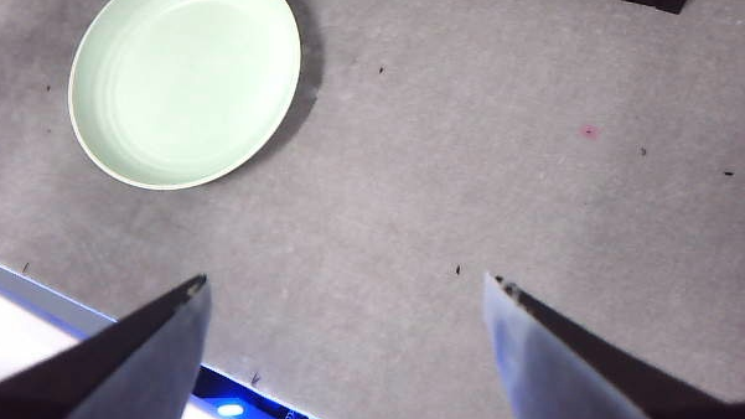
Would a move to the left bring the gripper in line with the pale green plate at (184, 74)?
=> Yes
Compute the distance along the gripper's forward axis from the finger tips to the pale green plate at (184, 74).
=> About 35.7 centimeters
